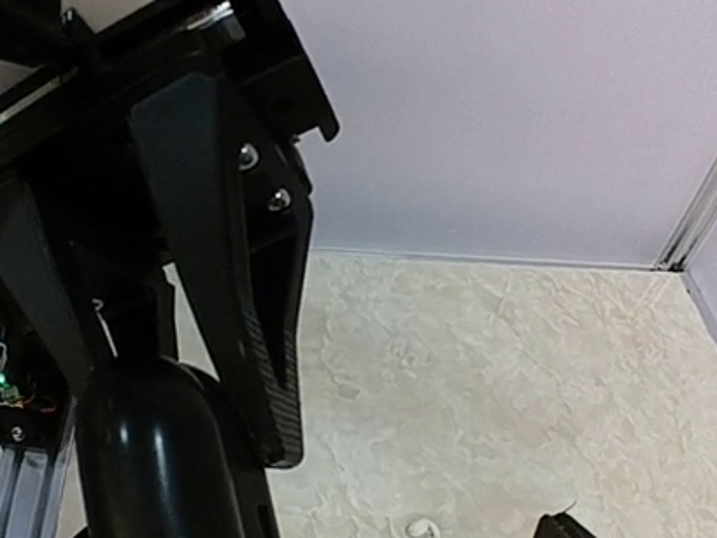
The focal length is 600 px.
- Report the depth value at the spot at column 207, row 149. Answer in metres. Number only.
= 0.107
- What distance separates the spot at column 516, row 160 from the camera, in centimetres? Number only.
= 65.7
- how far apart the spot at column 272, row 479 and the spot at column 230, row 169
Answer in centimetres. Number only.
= 40.0
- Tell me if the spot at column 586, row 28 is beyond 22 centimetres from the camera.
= yes
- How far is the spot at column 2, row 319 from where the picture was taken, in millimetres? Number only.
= 388
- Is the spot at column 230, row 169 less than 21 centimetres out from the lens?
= yes
